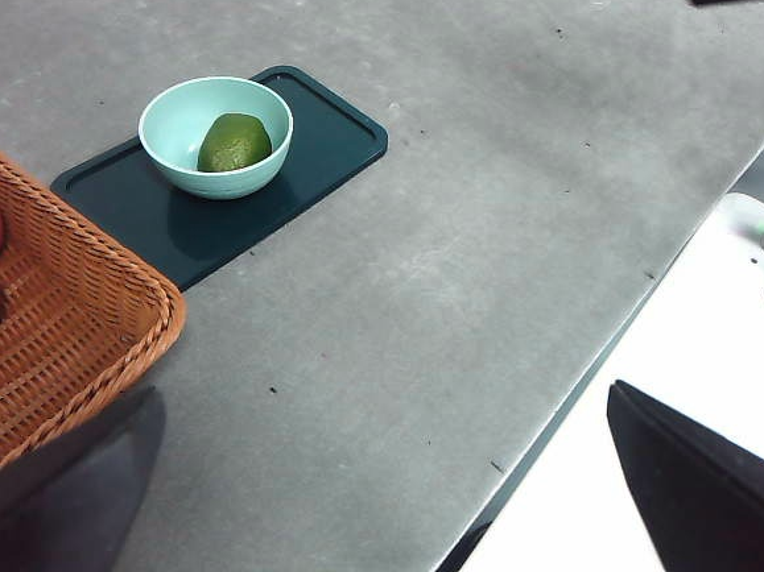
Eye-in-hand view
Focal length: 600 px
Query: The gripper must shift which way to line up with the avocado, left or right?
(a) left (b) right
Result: a
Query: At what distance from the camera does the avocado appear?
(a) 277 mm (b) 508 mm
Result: b
